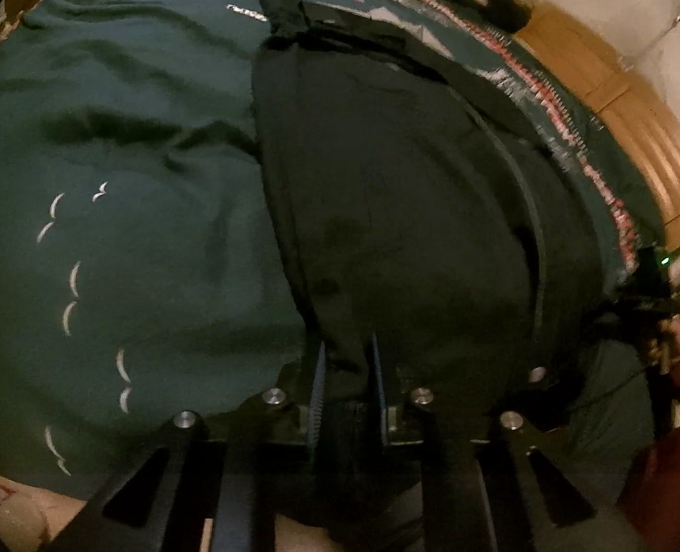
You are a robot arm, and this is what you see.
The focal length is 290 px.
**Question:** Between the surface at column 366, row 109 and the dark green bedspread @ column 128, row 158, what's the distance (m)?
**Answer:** ~0.17 m.

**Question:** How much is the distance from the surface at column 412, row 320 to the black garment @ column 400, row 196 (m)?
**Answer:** ~0.07 m.

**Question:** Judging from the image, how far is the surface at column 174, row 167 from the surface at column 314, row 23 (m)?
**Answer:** ~0.23 m.

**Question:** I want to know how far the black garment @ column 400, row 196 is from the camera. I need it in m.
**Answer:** ~0.16 m.

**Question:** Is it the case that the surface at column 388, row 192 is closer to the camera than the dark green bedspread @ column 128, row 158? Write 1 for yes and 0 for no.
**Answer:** 0

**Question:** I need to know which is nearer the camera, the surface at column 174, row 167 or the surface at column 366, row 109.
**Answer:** The surface at column 174, row 167.

